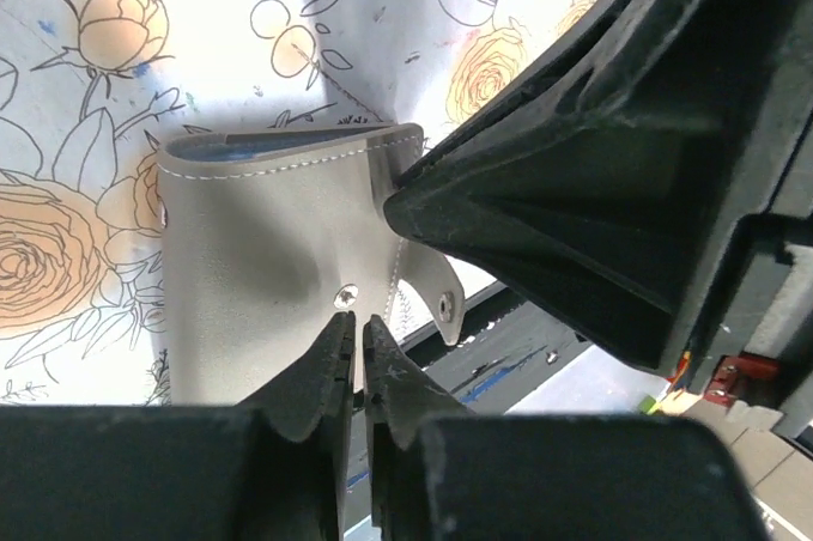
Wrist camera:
Relative to the hand, does the card holder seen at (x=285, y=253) fall on the left or right?
Answer:
left
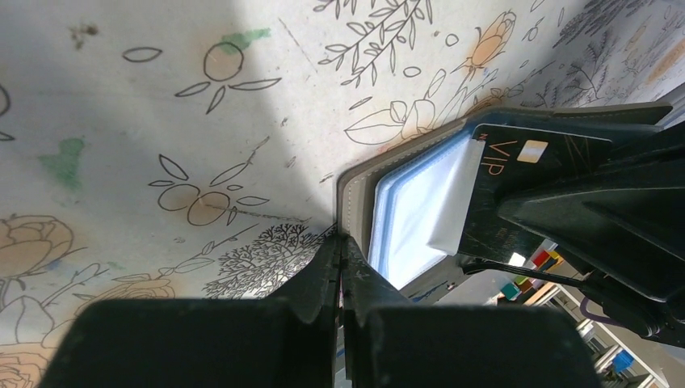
Relative to the hand, does the black card fall on the left or right?
Answer:
right
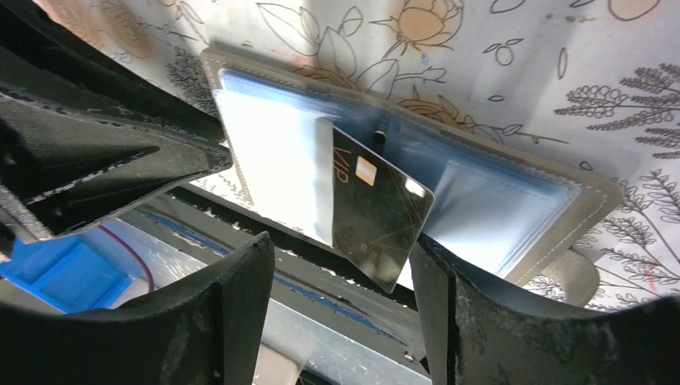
Relative to the hand, does the thin black credit card fall on the left or right?
Answer:
right
